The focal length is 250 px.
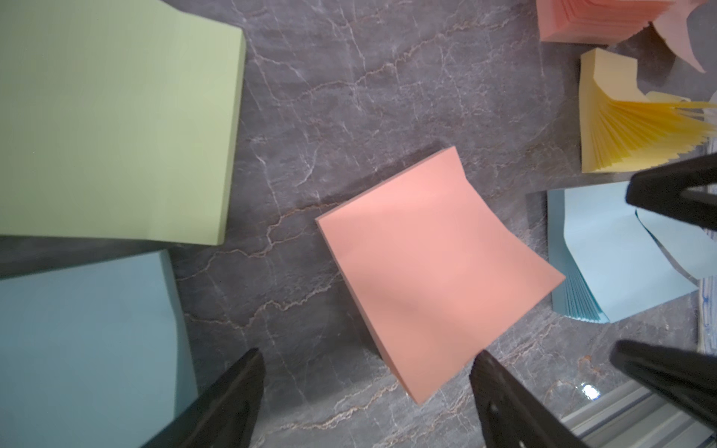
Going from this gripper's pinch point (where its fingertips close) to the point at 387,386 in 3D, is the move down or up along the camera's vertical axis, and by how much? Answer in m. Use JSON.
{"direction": "down", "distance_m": 0.026}

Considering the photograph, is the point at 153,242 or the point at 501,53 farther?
the point at 501,53

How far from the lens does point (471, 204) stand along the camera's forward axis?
0.125 m

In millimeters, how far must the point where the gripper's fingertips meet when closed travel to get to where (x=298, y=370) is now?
34

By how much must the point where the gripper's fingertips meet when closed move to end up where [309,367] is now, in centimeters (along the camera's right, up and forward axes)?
(-2.5, -1.1, 1.6)

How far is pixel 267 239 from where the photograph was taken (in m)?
0.106

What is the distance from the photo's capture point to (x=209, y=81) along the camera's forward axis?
3.48 inches

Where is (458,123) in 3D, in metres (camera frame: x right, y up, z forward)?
(0.052, 0.051, 0.138)

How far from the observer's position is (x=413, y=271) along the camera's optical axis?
108mm

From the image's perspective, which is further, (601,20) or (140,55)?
(601,20)

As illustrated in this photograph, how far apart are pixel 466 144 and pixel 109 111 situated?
0.150 m

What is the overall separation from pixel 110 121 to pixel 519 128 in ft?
0.627

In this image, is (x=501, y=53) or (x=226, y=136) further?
(x=501, y=53)

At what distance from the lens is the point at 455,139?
0.137 metres

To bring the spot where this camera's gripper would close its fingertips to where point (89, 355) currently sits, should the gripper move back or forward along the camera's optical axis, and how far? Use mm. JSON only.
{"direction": "back", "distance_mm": 19}

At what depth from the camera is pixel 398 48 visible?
125 mm

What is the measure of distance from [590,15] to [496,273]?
0.156 m

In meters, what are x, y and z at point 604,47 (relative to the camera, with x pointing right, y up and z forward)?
(0.177, 0.120, 0.183)

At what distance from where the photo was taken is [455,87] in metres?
0.137

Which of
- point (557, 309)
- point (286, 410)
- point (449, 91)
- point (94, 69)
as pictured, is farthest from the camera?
point (557, 309)

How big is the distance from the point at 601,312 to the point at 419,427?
118 millimetres

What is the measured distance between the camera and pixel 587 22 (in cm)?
15.0

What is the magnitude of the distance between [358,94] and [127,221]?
101 millimetres

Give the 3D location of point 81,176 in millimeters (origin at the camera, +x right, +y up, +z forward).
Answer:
(-85, 13, 75)

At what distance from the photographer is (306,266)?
4.37 inches

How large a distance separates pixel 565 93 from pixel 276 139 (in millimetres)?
189

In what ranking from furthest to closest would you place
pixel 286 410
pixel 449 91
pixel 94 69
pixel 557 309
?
pixel 557 309, pixel 449 91, pixel 286 410, pixel 94 69
